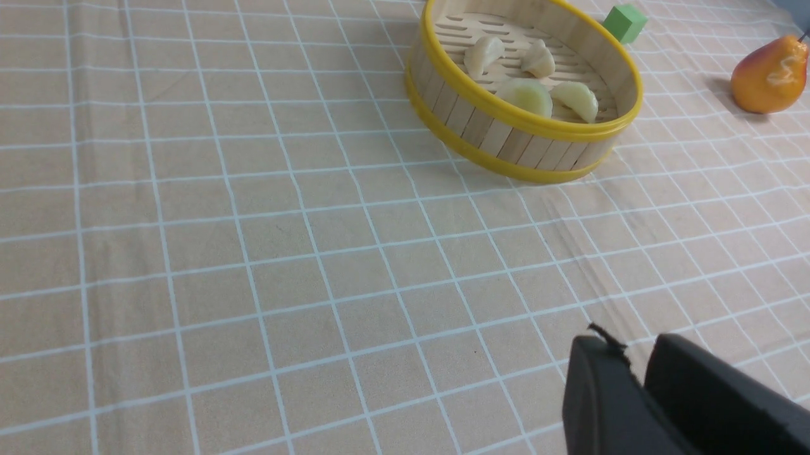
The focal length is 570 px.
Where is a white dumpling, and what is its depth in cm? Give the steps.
Location: (572, 93)
Endpoints: (558, 84), (597, 112)
Size in the image = sqrt((597 - 558)^2 + (112 - 84)^2) = 48 px
Real size: about 4.7 cm
Depth = focal length * real size / size in the image = 570 * 4.7 / 48 = 55.8 cm
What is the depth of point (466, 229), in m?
0.48
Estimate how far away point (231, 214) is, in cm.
41.5
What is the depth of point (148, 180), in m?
0.41
